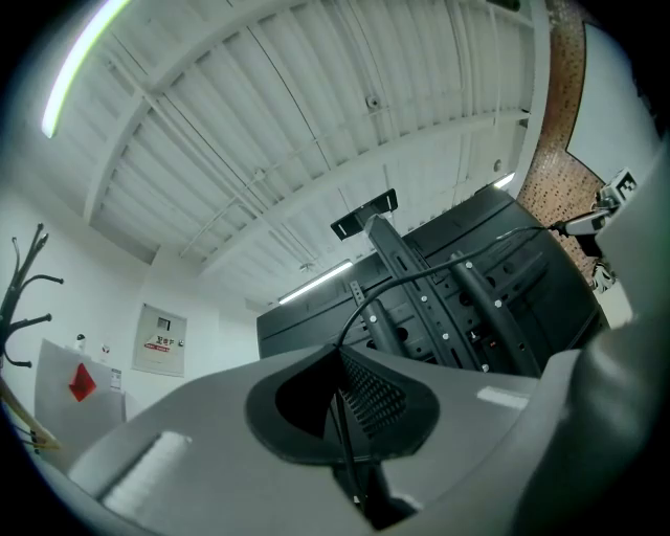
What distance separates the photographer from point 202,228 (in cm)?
136.8

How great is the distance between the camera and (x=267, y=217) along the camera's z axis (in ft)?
4.81

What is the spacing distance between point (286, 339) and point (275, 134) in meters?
1.45

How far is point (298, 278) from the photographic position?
8.511 ft

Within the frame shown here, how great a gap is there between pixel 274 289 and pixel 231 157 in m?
2.05

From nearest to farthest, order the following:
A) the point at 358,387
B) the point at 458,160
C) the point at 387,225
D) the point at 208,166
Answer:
1. the point at 358,387
2. the point at 387,225
3. the point at 208,166
4. the point at 458,160

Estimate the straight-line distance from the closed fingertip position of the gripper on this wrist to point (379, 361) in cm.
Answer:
3.7

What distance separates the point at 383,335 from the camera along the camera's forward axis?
282mm

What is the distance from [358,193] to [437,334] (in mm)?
1737

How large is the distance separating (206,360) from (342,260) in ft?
7.36

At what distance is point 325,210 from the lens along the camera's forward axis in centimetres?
175.4

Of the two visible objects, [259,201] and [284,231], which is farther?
[284,231]

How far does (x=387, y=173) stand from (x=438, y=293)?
175.4cm

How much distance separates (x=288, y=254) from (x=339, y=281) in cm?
168.7

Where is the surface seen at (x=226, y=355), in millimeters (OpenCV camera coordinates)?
(-1233, 1000, 1467)

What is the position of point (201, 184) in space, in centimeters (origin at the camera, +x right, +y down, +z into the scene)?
(-118.4, -74.5, 106.3)

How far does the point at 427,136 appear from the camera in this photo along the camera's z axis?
1194 mm

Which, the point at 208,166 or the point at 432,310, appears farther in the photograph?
the point at 208,166

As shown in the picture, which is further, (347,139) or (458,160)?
(458,160)

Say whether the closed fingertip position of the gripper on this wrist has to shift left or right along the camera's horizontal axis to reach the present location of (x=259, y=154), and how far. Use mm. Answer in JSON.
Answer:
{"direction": "left", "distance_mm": 637}

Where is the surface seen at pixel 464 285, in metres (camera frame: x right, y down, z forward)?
(0.257, 0.034, 0.261)

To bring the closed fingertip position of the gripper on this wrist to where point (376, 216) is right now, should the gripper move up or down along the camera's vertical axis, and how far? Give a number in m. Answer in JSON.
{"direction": "up", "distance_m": 0.212}

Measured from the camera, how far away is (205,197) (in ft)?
3.80

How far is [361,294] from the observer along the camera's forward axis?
0.44 m

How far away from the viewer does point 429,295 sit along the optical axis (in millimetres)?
309

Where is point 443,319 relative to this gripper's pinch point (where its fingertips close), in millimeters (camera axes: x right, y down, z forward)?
(213, 52, 166)

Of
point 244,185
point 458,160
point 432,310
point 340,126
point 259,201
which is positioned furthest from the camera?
point 458,160
